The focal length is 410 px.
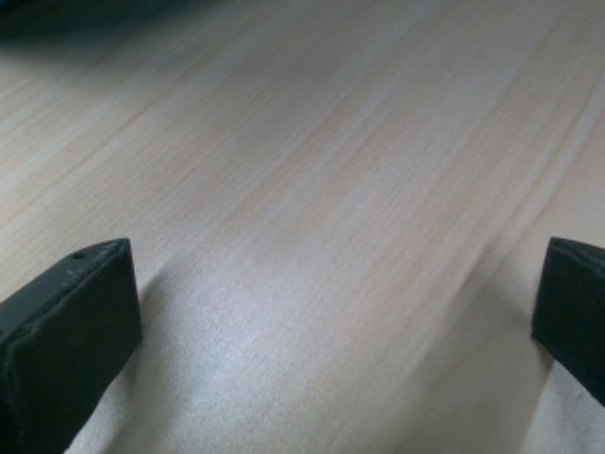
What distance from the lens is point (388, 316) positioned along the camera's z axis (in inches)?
4.01

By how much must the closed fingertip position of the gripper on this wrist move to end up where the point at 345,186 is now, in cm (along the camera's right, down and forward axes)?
(0.5, -1.9, 0.5)

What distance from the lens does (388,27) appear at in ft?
0.483

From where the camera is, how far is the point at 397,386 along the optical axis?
0.310 ft

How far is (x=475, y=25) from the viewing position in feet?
0.481

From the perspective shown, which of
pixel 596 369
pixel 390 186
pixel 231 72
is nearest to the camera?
pixel 596 369

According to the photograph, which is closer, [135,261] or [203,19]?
[135,261]

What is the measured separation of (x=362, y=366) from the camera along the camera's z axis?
9.6 cm

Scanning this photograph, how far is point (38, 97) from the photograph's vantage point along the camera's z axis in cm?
13.4

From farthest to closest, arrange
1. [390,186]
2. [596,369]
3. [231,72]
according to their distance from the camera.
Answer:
[231,72] > [390,186] > [596,369]

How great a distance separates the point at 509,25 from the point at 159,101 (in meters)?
0.125

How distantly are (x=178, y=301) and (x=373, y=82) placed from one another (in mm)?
93

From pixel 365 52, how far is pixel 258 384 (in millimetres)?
113

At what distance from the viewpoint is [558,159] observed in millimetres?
121

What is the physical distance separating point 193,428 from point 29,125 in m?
0.107

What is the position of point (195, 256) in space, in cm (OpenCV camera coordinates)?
(-2.9, 0.8, 10.9)

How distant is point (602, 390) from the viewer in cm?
6.8

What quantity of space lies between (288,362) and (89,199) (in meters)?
0.073

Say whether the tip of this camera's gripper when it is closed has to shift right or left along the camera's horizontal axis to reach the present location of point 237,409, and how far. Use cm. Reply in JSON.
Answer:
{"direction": "left", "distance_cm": 2.2}

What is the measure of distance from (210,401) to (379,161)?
0.080 metres

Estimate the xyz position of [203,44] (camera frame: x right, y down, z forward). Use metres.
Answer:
(-0.036, -0.065, 0.146)

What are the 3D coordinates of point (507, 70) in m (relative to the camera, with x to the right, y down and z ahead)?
(0.068, -0.052, 0.137)

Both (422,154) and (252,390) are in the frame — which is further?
(422,154)

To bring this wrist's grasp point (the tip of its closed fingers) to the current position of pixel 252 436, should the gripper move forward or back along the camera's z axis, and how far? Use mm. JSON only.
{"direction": "back", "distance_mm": 24}

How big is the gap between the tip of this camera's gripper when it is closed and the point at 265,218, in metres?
0.020

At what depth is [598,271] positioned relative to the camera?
0.066 m

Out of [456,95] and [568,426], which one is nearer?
[568,426]
